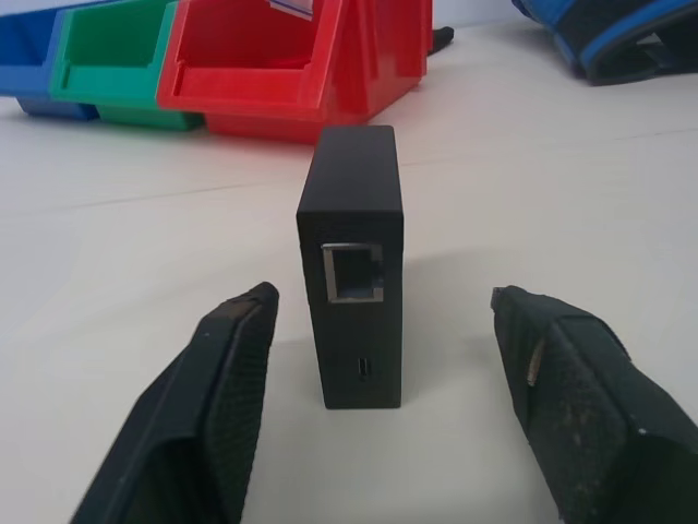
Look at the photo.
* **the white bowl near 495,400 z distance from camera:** Not in this picture.
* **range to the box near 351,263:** 87mm.
